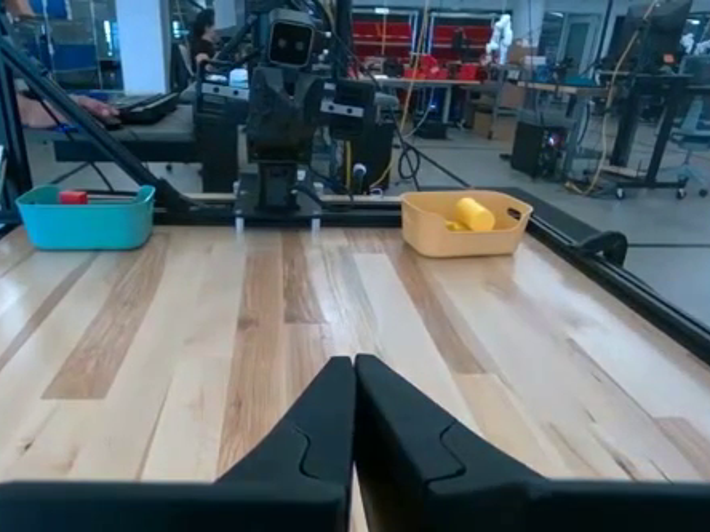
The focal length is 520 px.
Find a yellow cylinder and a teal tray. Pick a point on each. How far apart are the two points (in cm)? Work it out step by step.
Yellow cylinder: at (475, 214), depth ≈ 64.3 cm
Teal tray: at (109, 224), depth ≈ 61.4 cm
Offset across the image ≈ 44.4 cm
Depth offset = 64.3 - 61.4 = 2.9 cm
Straight-line distance = sqrt(offset across the image^2 + depth offset^2) = sqrt(44.4^2 + 2.9^2) = 44.5 cm
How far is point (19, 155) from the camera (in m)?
0.687
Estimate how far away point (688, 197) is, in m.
4.360
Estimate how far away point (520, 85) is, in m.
4.518
